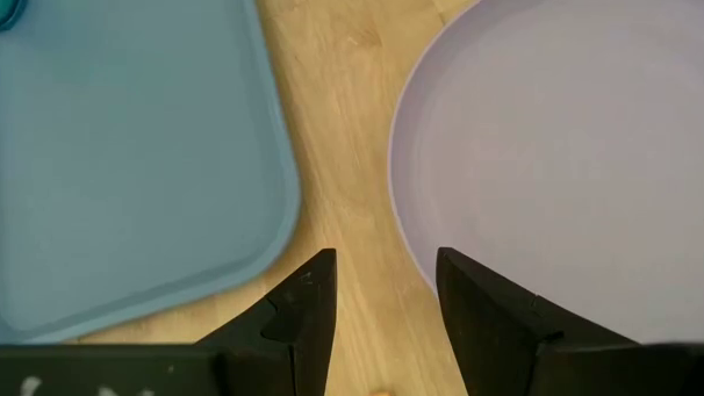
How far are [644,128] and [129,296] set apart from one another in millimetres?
405

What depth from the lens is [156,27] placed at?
0.367 meters

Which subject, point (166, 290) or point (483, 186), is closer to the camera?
point (483, 186)

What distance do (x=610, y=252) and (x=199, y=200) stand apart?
0.993ft

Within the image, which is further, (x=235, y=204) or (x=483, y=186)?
(x=235, y=204)

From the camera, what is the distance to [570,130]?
0.248m

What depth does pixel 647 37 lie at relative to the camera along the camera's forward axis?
244mm

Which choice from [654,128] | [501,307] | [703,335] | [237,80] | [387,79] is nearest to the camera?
[501,307]

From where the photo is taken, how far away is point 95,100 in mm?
371

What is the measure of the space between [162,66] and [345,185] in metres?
0.220

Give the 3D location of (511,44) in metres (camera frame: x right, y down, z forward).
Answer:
(0.111, -0.107, 0.262)

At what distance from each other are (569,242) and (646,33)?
146 millimetres

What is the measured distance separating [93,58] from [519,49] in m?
0.401

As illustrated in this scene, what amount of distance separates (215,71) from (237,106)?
44 millimetres

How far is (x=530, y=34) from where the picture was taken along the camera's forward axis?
25.9 centimetres

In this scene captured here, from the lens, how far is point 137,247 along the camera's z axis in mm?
326

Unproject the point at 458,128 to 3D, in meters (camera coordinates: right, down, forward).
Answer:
(0.076, -0.049, 0.268)

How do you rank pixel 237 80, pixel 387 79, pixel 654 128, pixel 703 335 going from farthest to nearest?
pixel 237 80 > pixel 387 79 > pixel 654 128 > pixel 703 335

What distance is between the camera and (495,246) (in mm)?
248

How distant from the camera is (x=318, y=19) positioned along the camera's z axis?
1.046 ft

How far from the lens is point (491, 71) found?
26.6 cm

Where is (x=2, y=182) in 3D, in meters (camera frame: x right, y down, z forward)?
(-0.359, -0.015, 0.384)

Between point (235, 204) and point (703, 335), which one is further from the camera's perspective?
point (235, 204)
